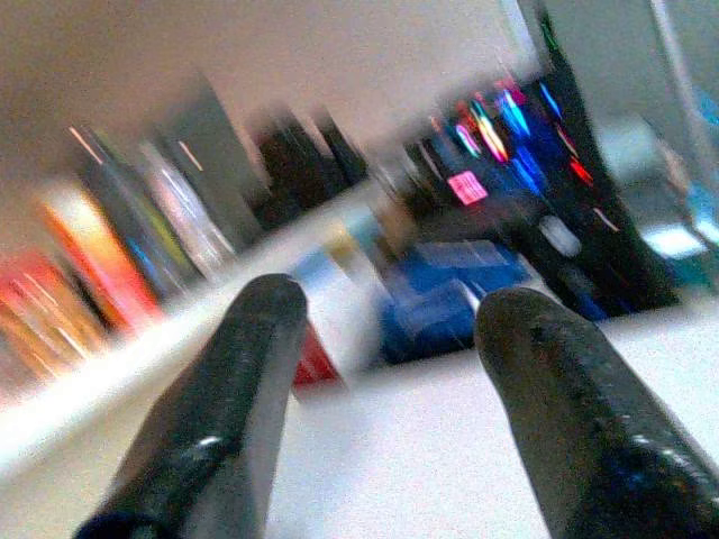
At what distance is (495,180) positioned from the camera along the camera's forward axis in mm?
1235

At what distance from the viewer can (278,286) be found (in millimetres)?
95

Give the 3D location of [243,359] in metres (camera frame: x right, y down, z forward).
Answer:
(-0.017, 0.014, 0.067)

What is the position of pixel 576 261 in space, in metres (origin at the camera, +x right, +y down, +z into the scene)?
(0.460, -0.010, 0.947)

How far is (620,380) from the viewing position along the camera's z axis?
0.207ft

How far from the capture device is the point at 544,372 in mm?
72

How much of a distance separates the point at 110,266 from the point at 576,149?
39.15 inches

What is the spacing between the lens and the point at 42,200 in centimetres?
59.4

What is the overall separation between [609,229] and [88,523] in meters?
1.09

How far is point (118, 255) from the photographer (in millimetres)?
629

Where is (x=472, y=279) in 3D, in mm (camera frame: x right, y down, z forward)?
(217, 25, 861)

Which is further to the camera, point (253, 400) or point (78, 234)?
point (78, 234)

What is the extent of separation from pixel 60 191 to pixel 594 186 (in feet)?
3.48

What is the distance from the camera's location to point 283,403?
7.5 centimetres

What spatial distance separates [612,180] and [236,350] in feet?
3.86

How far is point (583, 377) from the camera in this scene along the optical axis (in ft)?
0.21

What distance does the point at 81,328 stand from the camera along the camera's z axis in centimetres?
60.8

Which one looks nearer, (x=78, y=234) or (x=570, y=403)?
(x=570, y=403)

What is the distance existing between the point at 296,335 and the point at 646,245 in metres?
1.03

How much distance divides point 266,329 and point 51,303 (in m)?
0.64
